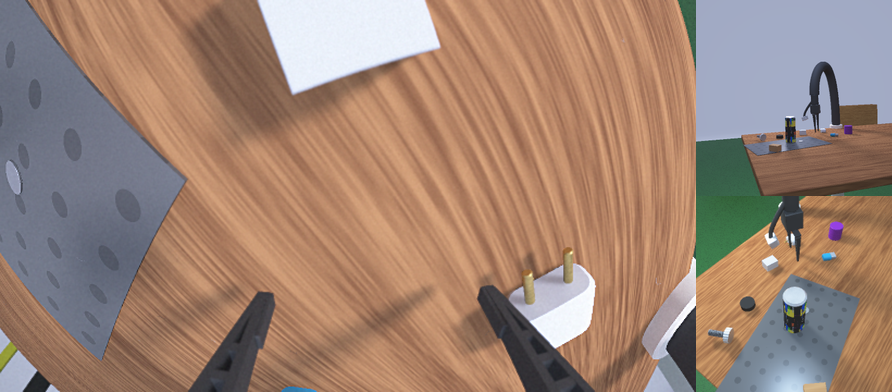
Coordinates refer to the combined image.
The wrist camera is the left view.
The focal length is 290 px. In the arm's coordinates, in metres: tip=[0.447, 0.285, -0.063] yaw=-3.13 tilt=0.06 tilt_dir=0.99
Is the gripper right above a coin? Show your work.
Coin: pixel (16, 176)
Spot straight below the gripper: (377, 266)
Error right in the picture ≈ -0.202 m
Error up in the picture ≈ 0.040 m
Picture right, in the arm's axes = (cos(yaw), sin(yaw)) = (cos(-3.13), sin(-3.13)) = (-1.000, -0.012)
Picture up, in the arm's axes = (-sin(yaw), cos(yaw)) = (0.012, -1.000)
Move = error right * picture right + error up * picture up = -0.202 * (-1.000, -0.012) + 0.040 * (0.012, -1.000) = (0.202, -0.038) m
Target = tip + move = (0.447, 0.285) + (0.202, -0.038) = (0.649, 0.247) m
Distance to move = sqrt(0.202^2 + (-0.038)^2) = 0.206 m
Lined up (within 0.02 m)? 0.206 >= 0.02, so no
